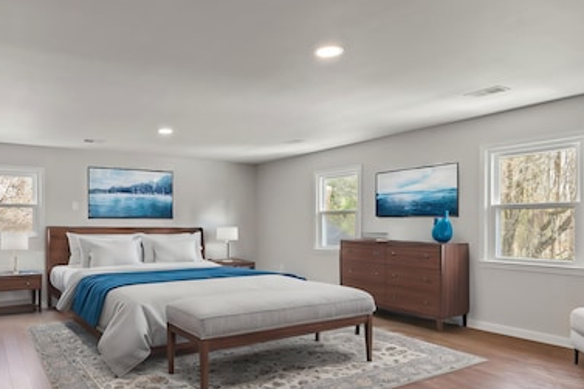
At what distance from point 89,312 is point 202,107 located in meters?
2.24

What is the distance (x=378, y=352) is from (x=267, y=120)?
8.64ft

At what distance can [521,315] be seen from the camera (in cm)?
498

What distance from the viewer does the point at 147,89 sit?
151 inches

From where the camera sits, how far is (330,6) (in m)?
2.56

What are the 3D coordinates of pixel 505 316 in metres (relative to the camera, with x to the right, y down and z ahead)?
(2.20, 1.30, 5.11)

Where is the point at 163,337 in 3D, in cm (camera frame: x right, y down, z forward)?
(-102, 113, 348)

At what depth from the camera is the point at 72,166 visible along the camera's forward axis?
653cm

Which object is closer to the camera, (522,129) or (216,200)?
(522,129)

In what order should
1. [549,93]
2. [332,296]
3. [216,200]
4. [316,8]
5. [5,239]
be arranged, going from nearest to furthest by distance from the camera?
1. [316,8]
2. [332,296]
3. [549,93]
4. [5,239]
5. [216,200]

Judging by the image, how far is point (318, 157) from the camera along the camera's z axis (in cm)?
744

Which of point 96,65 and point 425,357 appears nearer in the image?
point 96,65

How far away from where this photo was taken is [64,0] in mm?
2291

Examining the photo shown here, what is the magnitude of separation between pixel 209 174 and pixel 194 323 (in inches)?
205

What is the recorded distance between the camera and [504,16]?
2806mm

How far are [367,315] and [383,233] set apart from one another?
2.38 meters

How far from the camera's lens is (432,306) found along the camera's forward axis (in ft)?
16.9

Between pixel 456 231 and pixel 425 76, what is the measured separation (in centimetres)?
235

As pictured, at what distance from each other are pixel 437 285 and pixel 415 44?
2.87 m

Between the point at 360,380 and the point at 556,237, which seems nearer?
the point at 360,380

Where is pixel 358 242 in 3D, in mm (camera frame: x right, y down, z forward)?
(824, 636, 6100)

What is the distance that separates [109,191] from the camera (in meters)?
6.85

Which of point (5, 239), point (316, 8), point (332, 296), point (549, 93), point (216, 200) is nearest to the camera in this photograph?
point (316, 8)
